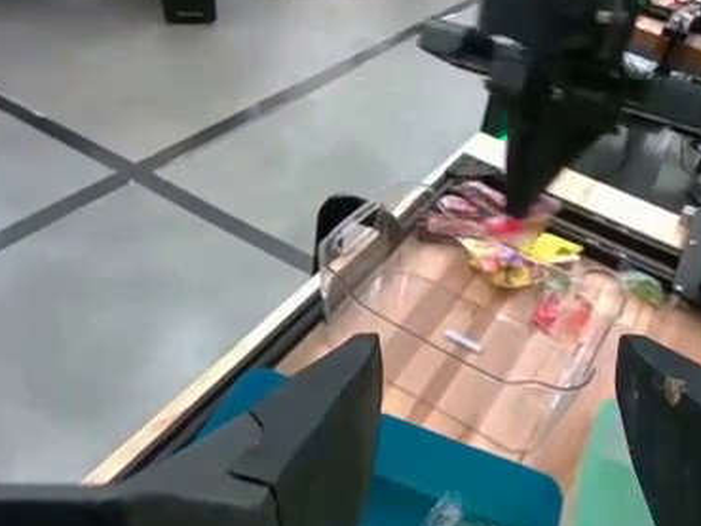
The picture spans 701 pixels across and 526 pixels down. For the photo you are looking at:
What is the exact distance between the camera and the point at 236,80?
2944mm

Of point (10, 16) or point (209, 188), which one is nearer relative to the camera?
point (209, 188)

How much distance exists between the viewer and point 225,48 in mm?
3194

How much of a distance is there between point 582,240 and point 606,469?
0.315 meters

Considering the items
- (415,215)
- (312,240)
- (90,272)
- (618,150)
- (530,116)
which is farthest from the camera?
(618,150)

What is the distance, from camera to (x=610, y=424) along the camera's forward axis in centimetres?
51.9

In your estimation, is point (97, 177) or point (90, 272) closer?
point (90, 272)

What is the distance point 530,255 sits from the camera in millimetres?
708

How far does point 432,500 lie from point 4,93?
270.0 centimetres

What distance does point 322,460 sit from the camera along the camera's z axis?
70 mm

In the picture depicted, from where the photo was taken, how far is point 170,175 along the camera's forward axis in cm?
232.9

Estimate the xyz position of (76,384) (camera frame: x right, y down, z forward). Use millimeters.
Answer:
(-653, 295, 1613)

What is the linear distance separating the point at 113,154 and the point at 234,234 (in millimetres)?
630

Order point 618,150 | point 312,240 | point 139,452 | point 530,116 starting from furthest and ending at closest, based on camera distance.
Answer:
point 618,150
point 312,240
point 139,452
point 530,116

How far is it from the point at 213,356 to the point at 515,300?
1191mm

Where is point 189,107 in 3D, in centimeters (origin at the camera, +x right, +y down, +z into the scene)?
(-66.4, -65.6, 272.0)

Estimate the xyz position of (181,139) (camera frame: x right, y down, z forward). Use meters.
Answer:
(-0.641, -0.479, 2.514)

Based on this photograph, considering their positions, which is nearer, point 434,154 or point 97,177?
point 97,177

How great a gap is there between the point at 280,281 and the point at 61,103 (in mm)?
1340

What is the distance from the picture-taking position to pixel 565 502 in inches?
19.25

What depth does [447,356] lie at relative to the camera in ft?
1.971

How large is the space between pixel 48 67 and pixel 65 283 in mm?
1400

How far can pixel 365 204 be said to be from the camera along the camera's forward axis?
70.2cm
